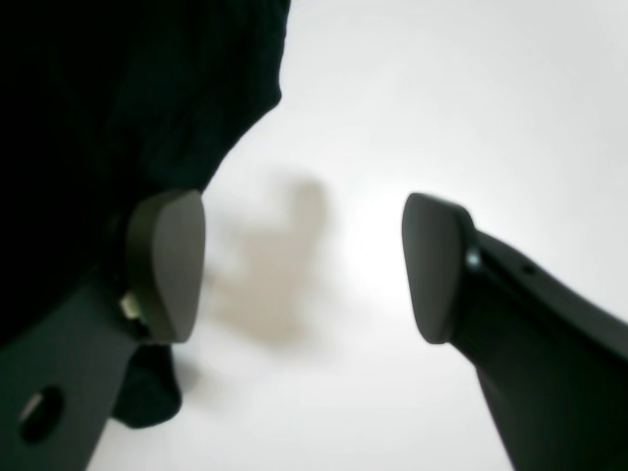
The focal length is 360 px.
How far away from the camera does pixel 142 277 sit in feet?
0.245

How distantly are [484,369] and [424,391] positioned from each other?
0.329 feet

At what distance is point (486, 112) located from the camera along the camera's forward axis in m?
0.152

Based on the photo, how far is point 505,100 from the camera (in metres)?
0.153

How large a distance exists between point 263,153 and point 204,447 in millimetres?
131

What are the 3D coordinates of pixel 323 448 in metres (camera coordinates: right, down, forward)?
(0.004, 0.097, 0.164)

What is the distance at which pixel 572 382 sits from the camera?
5.6 cm

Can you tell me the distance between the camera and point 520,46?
15.1 centimetres

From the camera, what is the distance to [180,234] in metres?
0.090

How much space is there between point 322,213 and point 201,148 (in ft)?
0.180

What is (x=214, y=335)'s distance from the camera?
0.152 meters

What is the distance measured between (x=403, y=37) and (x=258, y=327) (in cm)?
13.4

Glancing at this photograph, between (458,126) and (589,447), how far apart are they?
12.6 centimetres

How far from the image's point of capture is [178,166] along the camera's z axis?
5.43 inches

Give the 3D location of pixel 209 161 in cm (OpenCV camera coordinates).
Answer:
(-4.2, -2.9, 14.1)

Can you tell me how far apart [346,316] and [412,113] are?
0.090 metres

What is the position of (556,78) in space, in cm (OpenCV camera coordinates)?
(10.2, -6.6, 15.4)

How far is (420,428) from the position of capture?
0.168m
